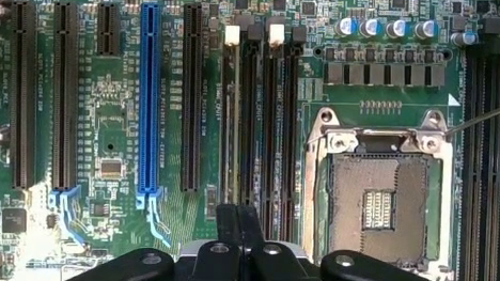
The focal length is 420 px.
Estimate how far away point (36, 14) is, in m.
0.206
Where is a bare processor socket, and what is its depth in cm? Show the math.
Pixel: (379, 197)
Edge pixels: (303, 192), (451, 195)
Apparent span = sqrt((451 - 303)**2 + (195 - 192)**2) = 148 px
Real span ~ 7.7 cm
Depth = focal length * real span / apparent span = 420 * 7.7 / 148 = 21.9 cm
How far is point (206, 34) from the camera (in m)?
0.208
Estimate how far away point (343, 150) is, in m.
0.207
